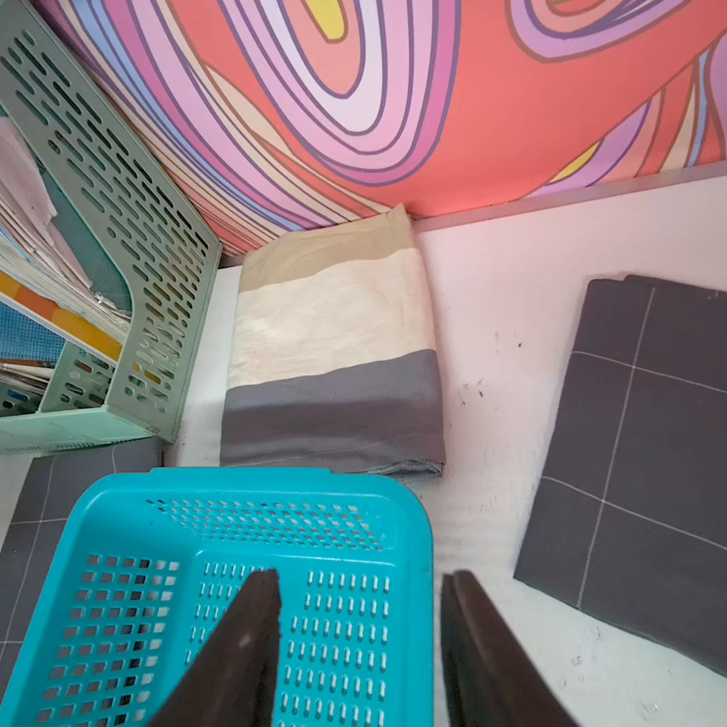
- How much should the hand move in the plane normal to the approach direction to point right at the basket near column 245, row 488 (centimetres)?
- 8.4 centimetres to the left, then 10.0 centimetres down
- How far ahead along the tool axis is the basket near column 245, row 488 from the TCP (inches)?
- ~5.6 inches
